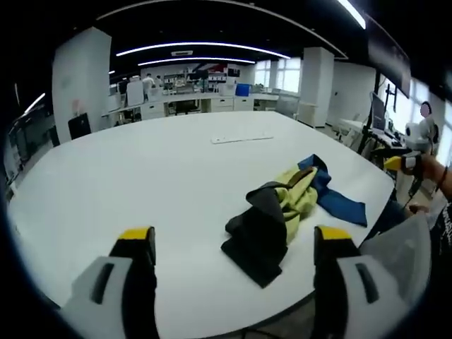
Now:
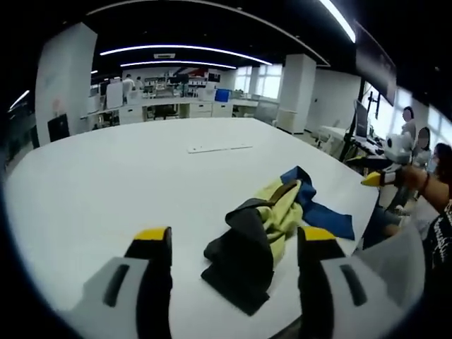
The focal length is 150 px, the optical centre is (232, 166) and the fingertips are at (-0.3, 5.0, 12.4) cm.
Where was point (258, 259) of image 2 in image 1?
[274, 234]
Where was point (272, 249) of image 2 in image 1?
[287, 226]
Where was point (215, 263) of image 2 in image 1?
[234, 237]
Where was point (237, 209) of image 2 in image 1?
[257, 189]
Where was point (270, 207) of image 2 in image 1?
[287, 189]
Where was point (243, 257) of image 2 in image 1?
[260, 231]
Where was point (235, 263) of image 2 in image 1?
[253, 236]
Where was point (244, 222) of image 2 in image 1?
[262, 200]
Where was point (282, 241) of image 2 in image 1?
[296, 221]
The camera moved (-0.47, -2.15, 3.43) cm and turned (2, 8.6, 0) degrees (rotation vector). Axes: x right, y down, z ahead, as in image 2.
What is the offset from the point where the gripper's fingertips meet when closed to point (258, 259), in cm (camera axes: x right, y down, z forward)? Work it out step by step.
Same point in image 1: (274, 234)
Lens distortion: too large to triangulate
Estimated depth ≈ 18.6 cm
Right of the camera ≈ 3.9 cm
Down from the camera ≈ 13.6 cm
Offset = (right, down, depth) - fingertips = (3.9, 13.6, 18.6) - (-0.3, 5.0, 12.4) = (4.2, 8.6, 6.2) cm
Between the fingers? no
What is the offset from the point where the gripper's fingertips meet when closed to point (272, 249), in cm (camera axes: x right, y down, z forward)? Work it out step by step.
Same point in image 1: (287, 226)
Lens distortion: too large to triangulate
Estimated depth ≈ 22.5 cm
Right of the camera ≈ 6.9 cm
Down from the camera ≈ 14.4 cm
Offset = (right, down, depth) - fingertips = (6.9, 14.4, 22.5) - (-0.3, 5.0, 12.4) = (7.2, 9.4, 10.1) cm
Between the fingers? no
